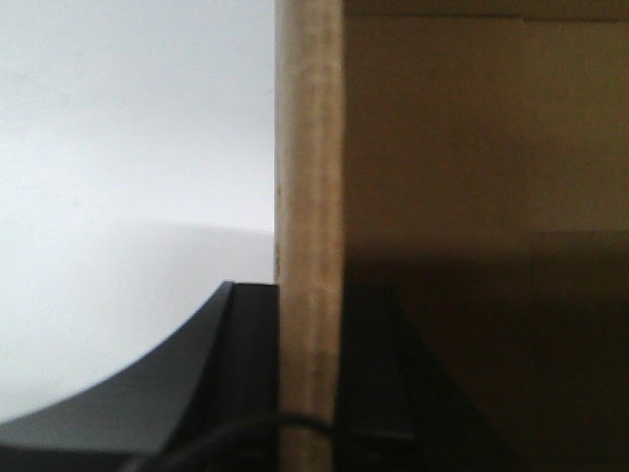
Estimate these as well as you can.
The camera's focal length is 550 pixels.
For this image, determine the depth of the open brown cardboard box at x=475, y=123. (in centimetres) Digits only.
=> 32.5
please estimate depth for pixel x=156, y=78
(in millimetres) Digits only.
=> 392
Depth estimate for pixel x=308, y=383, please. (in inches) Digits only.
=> 3.2
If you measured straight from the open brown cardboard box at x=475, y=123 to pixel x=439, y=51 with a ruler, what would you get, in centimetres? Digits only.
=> 4.7
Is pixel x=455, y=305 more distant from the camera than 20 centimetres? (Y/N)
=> Y
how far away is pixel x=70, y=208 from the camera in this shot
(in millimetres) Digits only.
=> 368
